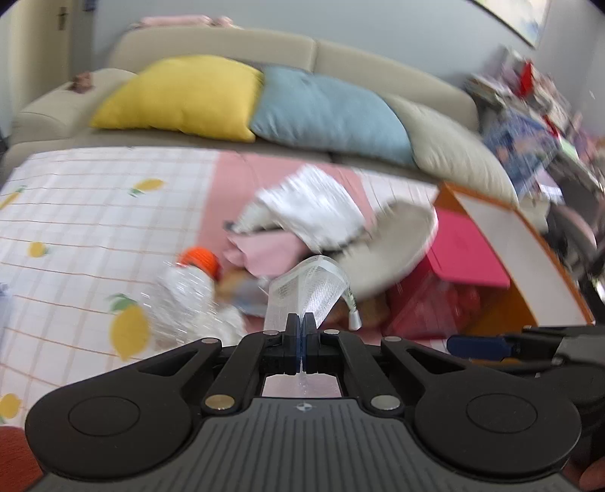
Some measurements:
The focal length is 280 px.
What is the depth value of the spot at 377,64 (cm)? About 109.1 centimeters
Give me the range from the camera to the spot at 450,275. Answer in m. About 0.234 meters
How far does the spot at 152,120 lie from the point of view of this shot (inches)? About 20.8 inches
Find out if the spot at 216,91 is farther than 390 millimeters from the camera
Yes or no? Yes
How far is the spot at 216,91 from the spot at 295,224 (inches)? About 18.2 inches
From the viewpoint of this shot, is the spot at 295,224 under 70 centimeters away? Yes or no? Yes
